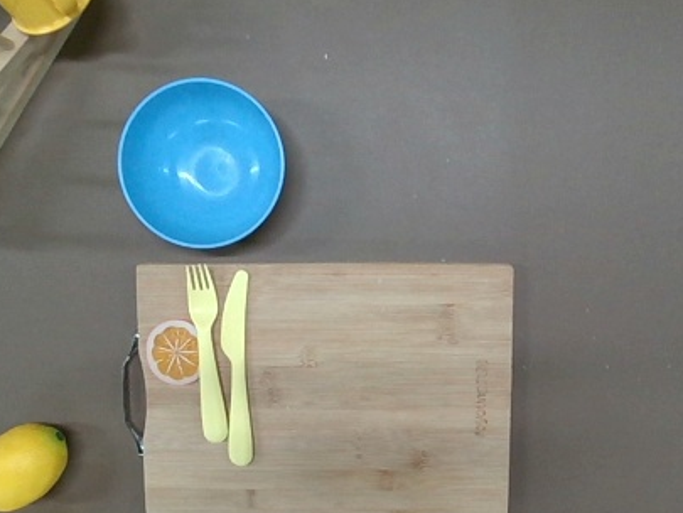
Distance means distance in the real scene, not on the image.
Prompt: Measure how far the spot at (247, 459) and the spot at (631, 358) are from each other. Roughly is fine.
Response: about 35 centimeters

Prompt: What's the spatial distance between the spot at (351, 296) and the spot at (289, 368)? Roughly is fine.
Response: about 8 centimeters

Prompt: How far from the spot at (176, 353) is the spot at (326, 157)? Roughly is fine.
Response: about 22 centimeters

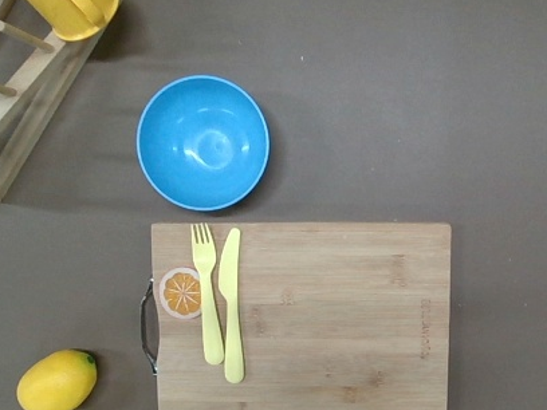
Prompt: Measure how far the spot at (129, 290) and the spot at (121, 390) are from each other. Roughly is fine.
Response: about 12 centimeters

Prompt: What's the spatial distance between the spot at (223, 192) and the spot at (481, 169)? Roughly is fine.
Response: about 28 centimeters

Prompt: How far from the spot at (117, 327) is the spot at (359, 225)? Roughly is fine.
Response: about 30 centimeters

